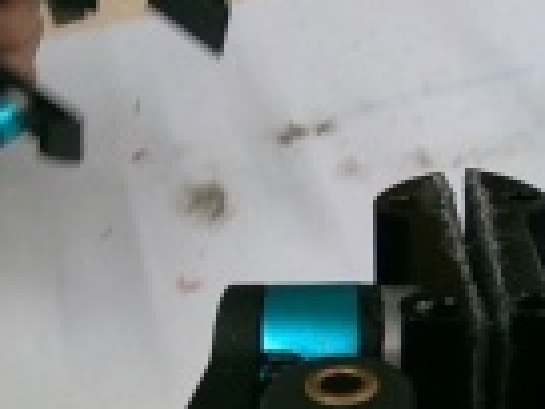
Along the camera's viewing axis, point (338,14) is 55.7 centimeters out.
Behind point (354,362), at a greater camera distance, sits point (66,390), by 28.3 centimeters.
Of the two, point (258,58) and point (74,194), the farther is point (258,58).
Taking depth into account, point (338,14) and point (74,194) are 20.9 centimeters apart.
